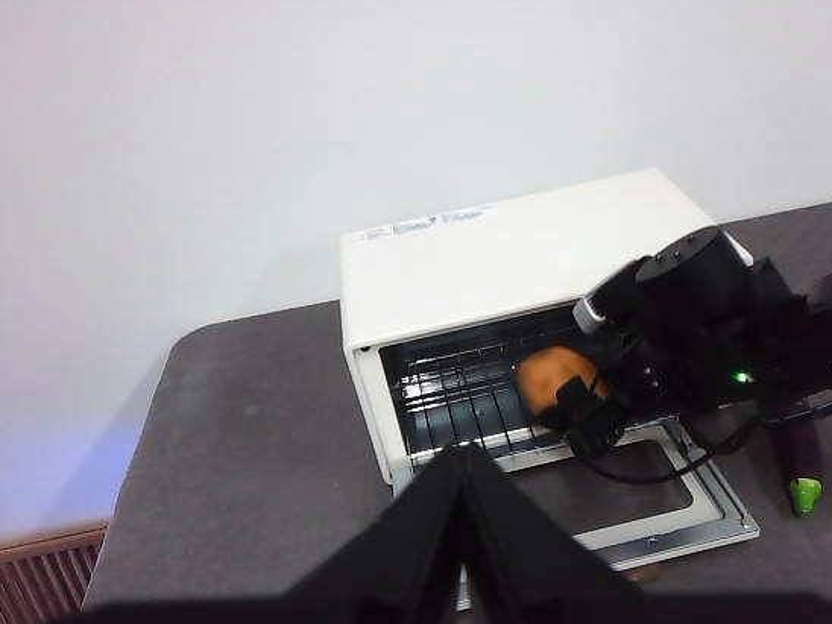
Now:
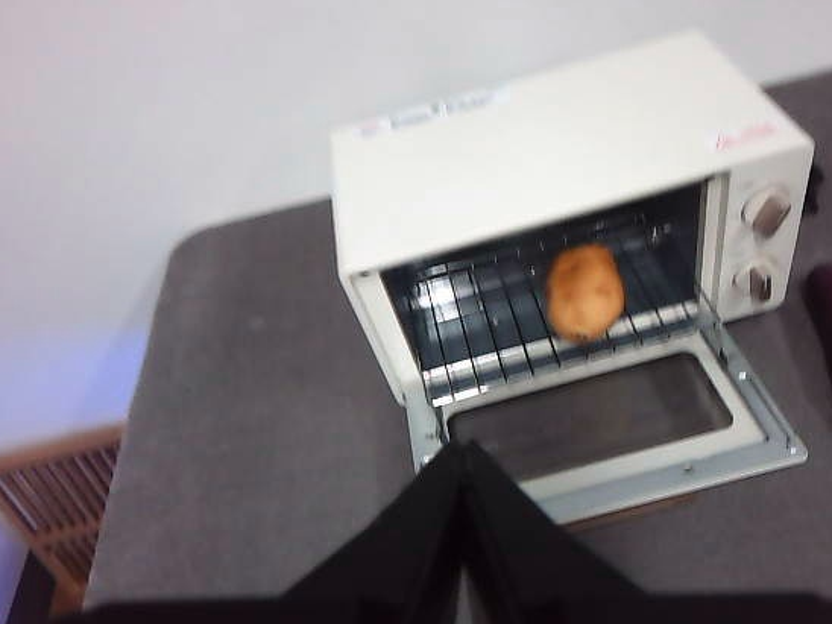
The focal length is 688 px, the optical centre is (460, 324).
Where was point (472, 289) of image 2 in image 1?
[459, 381]
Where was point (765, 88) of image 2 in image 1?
[718, 223]
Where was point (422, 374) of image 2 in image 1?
[410, 455]
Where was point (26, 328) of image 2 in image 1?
[18, 416]
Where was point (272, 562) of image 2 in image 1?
out of view
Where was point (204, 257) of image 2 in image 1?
[204, 351]
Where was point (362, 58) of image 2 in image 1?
[367, 181]
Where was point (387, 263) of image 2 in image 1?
[387, 339]
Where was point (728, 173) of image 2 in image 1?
hidden
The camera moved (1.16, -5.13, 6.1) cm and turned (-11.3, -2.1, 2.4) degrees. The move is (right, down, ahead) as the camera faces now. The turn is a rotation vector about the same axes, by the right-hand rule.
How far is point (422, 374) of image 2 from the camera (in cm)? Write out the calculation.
Match in image 1: (410, 455)
Lens distortion: small
With the camera's turn undone = (410, 455) rotated by (11.3, 2.1, -2.4) degrees = (439, 319)
Disparity in y = 319 - 374 = -55 px
Pixels from centre = 319 - 324 = -5 px
Depth = (focal length * move down - pixels from centre * move ahead) / disparity = (688 * (-5.13) - (-5) * 6.1) / (-55) = (-3529.44 - (-30.5)) / (-55) = -3498.94 / (-55) = 63.6 cm
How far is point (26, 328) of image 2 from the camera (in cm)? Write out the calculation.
Match in image 1: (18, 416)
Lens distortion: small
With the camera's turn undone = (18, 416) rotated by (11.3, 2.1, -2.4) degrees = (58, 297)
Disparity in x = 58 - 26 = 32 px
Pixels from centre = 58 - 460 = -402 px
Depth = (focal length * move right - pixels from centre * move ahead) / disparity = (688 * 1.16 - (-402) * 6.1) / 32 = (798.08 - (-2452.2)) / 32 = 3250.28 / 32 = 101.6 cm
